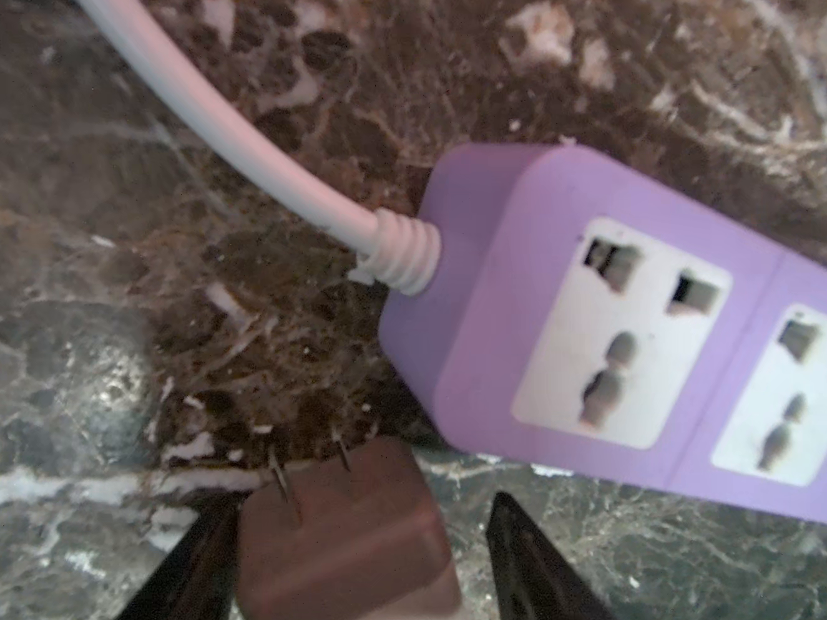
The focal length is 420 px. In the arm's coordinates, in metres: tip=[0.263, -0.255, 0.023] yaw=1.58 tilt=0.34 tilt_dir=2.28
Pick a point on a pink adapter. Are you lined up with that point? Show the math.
Pink adapter: pixel (343, 563)
Where the gripper would land: (361, 515)
Gap right in the picture ≈ -0.008 m
Gap up in the picture ≈ 0.007 m, after correcting for the viewing angle (in raw pixels, the point is below the landing spot)
Picture right, in the arm's axes = (cos(yaw), sin(yaw)) = (cos(1.58), sin(1.58)) = (-0.009, 1.000)
Picture up, in the arm's axes = (-sin(yaw), cos(yaw)) = (-1.000, -0.009)
Move = gap right × picture right + gap up × picture up = -0.008 × (-0.009, 1.000) + 0.007 × (-1.000, -0.009) = (-0.007, -0.008) m
New position = tip + move = (0.263, -0.255) + (-0.007, -0.008) = (0.256, -0.263) m
Length of the move = √((-0.007)² + (-0.008)²) = 0.011 m
Lined up (within 0.02 m)? 0.011 < 0.02, so yes
